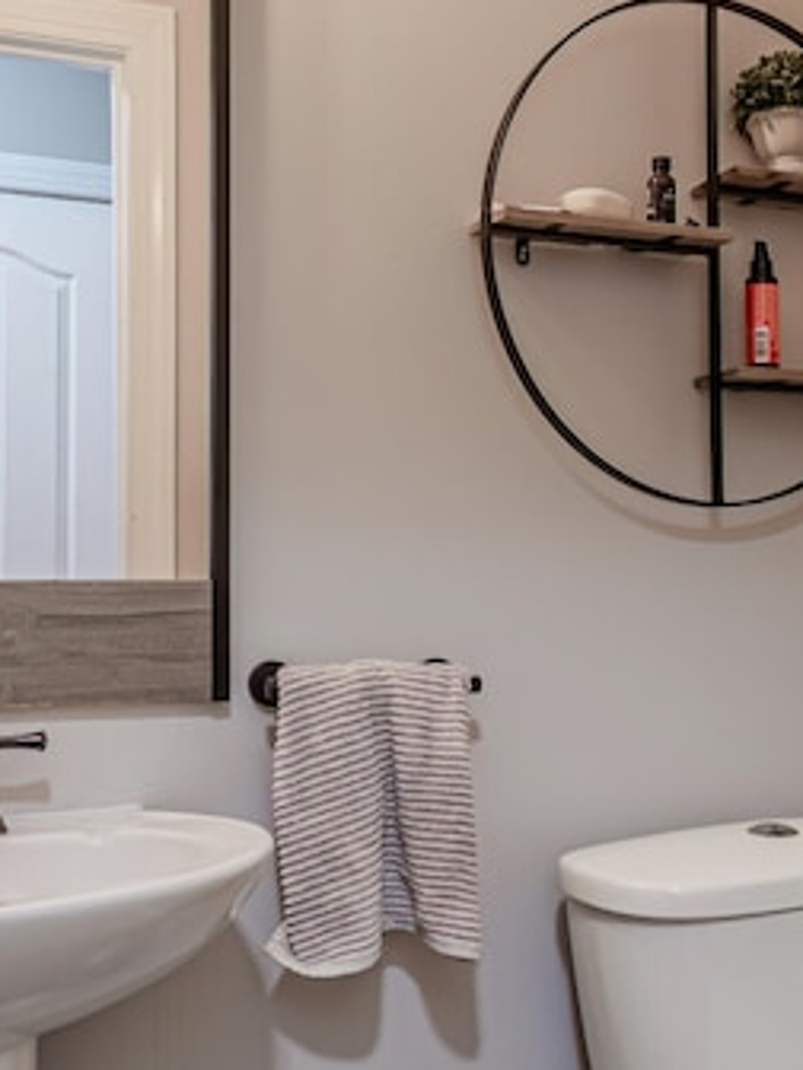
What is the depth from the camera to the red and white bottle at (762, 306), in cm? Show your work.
Edge pixels: (760, 240), (762, 371)
Real size across the view ≈ 15.3 cm
Size in pixels = √((762 - 760)² + (371 - 240)²) = 131 px
Focal length ≈ 1460 px
Distance = focal length × real size / size in pixels = 1460 × 15.3 / 131 = 170.5 cm
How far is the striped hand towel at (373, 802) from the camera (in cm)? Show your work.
Edge pixels: (371, 662), (369, 970)
Real size across the view ≈ 31.2 cm
Size in pixels = √((371 - 369)² + (970 - 662)²) = 308 px
Distance = focal length × real size / size in pixels = 1460 × 31.2 / 308 = 147.9 cm
